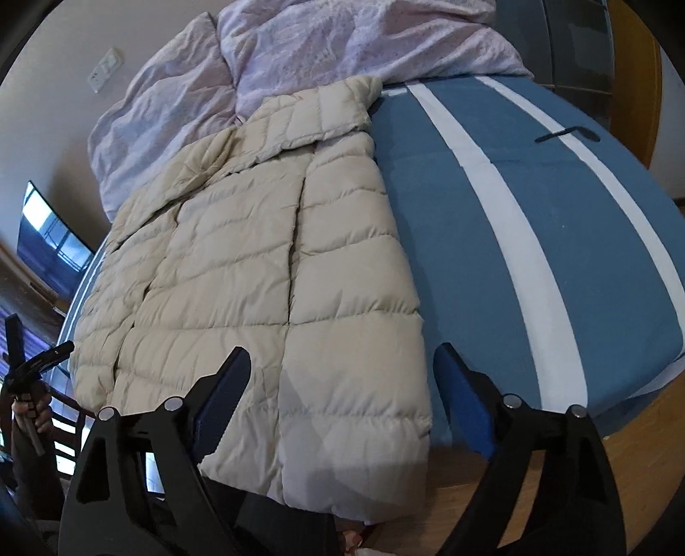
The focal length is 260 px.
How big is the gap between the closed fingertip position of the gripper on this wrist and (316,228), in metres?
0.07

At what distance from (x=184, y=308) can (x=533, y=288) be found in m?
0.22

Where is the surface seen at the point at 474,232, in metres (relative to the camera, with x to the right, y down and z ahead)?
(0.083, -0.028, 0.151)

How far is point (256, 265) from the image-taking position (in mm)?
148

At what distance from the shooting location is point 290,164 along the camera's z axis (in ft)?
0.73

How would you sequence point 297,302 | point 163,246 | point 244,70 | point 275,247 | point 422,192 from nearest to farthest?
1. point 297,302
2. point 275,247
3. point 422,192
4. point 163,246
5. point 244,70

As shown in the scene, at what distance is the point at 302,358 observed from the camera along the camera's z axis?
107 millimetres

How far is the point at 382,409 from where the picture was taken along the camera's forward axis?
0.262 ft

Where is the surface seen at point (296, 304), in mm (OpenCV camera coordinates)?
(-22, 14, 126)

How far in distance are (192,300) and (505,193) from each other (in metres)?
0.23

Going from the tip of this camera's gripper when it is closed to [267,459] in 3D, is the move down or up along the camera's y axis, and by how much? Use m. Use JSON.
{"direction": "down", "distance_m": 0.039}

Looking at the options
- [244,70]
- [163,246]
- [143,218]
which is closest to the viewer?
[163,246]

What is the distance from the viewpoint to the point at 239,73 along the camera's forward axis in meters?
0.41

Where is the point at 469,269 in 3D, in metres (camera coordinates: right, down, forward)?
(0.072, -0.004, 0.139)

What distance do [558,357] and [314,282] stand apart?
0.13 meters

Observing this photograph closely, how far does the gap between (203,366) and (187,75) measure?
640 mm

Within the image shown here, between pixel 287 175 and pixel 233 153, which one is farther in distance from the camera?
pixel 233 153

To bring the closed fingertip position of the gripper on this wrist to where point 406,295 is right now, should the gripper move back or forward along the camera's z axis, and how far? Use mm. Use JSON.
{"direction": "back", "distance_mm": 22}

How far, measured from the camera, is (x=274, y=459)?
8.6cm

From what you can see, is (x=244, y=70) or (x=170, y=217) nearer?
(x=170, y=217)

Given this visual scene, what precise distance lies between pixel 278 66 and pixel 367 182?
16.27 inches

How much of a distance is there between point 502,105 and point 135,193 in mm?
688

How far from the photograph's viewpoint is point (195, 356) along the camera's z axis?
0.429 feet

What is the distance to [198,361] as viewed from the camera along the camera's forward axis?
0.419ft

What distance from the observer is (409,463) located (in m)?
0.07

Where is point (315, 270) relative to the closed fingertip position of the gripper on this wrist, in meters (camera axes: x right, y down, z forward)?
(-0.015, -0.039, 0.004)

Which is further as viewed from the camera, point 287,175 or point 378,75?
point 378,75
